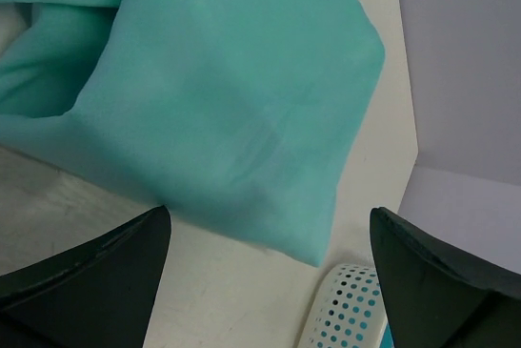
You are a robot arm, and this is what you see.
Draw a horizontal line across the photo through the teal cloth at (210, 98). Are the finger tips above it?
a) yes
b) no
b
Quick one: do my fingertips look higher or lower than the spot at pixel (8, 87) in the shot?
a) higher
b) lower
b
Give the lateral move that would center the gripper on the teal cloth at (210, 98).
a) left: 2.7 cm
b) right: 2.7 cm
a
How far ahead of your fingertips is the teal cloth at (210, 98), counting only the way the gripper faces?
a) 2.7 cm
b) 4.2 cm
b
